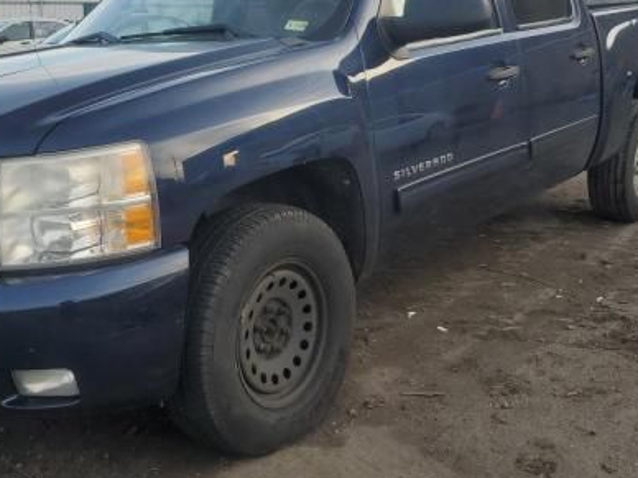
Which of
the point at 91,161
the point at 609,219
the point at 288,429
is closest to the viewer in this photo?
the point at 91,161

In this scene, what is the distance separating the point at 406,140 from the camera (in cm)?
330

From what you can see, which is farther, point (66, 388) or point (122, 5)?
point (122, 5)

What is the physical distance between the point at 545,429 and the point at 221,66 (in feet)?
5.76

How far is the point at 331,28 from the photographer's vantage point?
310 centimetres

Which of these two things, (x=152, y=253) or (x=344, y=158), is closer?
(x=152, y=253)

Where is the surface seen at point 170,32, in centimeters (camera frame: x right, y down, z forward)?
(-64, -89, 341)

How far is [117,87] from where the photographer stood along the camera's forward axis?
2.45 m

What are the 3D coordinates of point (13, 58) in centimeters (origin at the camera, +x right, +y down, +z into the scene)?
(-125, -74, 321)

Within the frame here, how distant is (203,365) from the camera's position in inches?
98.3

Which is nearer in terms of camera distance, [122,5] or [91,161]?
[91,161]

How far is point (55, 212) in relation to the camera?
86.8 inches

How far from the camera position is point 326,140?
113 inches

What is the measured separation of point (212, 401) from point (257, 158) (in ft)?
2.58

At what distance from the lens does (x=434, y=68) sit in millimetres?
3427

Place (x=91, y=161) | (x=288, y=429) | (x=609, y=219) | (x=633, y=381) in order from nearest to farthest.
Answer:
1. (x=91, y=161)
2. (x=288, y=429)
3. (x=633, y=381)
4. (x=609, y=219)

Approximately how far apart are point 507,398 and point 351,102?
1.33m

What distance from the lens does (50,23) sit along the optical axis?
1967cm

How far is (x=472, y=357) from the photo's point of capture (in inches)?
146

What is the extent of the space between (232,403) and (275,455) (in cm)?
37

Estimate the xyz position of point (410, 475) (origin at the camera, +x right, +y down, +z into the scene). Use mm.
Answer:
(299, 786, 2794)

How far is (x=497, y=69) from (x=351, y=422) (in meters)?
1.78

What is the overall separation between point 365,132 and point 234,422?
1.17 m
